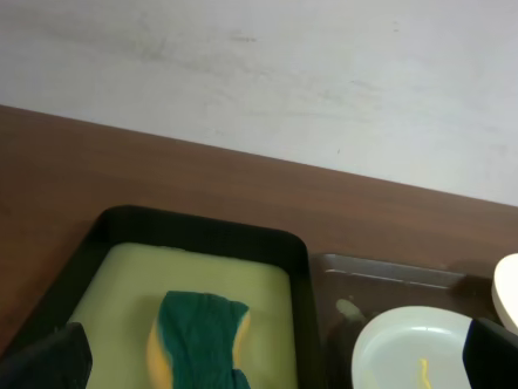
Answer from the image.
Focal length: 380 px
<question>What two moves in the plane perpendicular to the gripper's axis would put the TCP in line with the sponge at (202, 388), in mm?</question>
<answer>Left 46 millimeters / down 126 millimeters.</answer>
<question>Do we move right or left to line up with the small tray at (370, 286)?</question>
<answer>Right.</answer>
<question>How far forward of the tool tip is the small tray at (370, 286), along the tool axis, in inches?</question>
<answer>9.8 inches.</answer>
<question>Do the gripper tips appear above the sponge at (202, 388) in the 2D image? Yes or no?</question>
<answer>Yes.</answer>
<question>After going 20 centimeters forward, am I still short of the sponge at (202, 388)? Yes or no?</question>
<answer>No.</answer>
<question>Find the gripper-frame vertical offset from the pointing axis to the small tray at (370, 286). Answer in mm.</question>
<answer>Down 176 millimeters.</answer>
